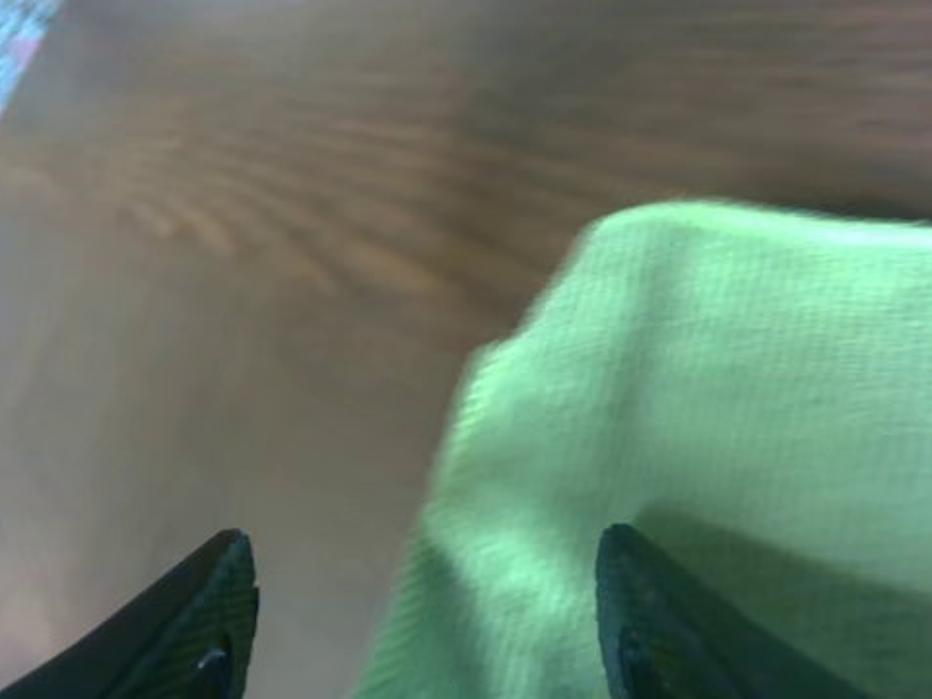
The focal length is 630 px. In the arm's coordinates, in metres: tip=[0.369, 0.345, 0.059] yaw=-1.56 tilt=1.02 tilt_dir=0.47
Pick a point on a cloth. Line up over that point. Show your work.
Cloth: pixel (696, 424)
Going straight down, the gripper lands at: (584, 602)
Offset right in the picture ≈ 0.033 m
Offset up in the picture ≈ 0.032 m
Picture right, in the arm's axes = (cos(yaw), sin(yaw)) = (cos(-1.56), sin(-1.56)) = (0.011, -1.000)
Picture up, in the arm's axes = (-sin(yaw), cos(yaw)) = (1.000, 0.011)
Move = offset right × picture right + offset up × picture up = 0.033 × (0.011, -1.000) + 0.032 × (1.000, 0.011) = (0.032, -0.033) m
New position = tip + move = (0.369, 0.345) + (0.032, -0.033) = (0.401, 0.312) m
Distance to move = √(0.032² + (-0.033)²) = 0.046 m
Lined up before the move (within 0.02 m)? 0.046 ≥ 0.02, so no
